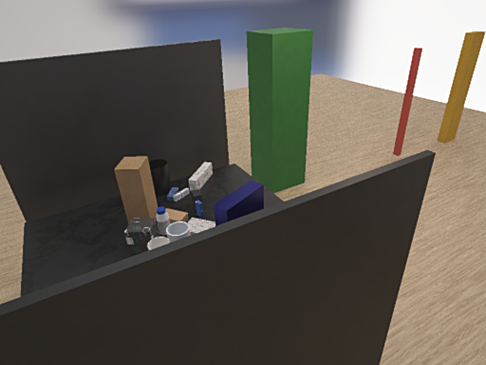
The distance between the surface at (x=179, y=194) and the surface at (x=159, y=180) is 10.1cm.
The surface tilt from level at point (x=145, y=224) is 0 degrees.
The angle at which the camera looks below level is 29 degrees.
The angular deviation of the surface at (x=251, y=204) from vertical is 0 degrees.
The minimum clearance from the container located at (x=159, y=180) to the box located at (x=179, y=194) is 6.3cm.
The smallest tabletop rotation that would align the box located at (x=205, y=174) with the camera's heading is 18 degrees.
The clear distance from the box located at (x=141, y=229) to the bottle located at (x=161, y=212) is 1.8cm.
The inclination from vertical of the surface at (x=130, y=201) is 0 degrees.
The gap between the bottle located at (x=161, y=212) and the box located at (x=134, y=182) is 2.1cm.
